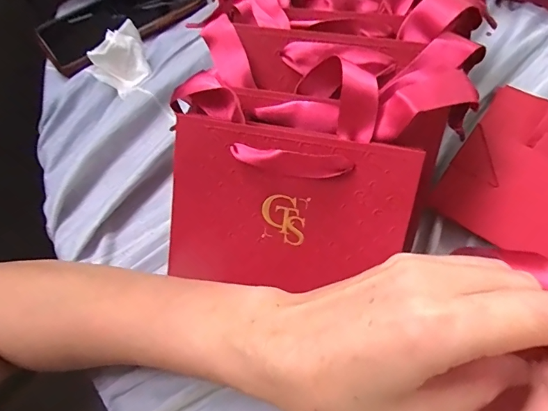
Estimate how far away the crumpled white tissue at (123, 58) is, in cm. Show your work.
Opposite edges: (87, 71), (134, 25)
True size ≈ 5.8 cm
Size in the image = √((134 - 87)² + (71 - 25)²) = 66 px
Focal length ≈ 400 px
Distance = focal length · true size / size in the image = 400 · 5.8 / 66 = 35.2 cm
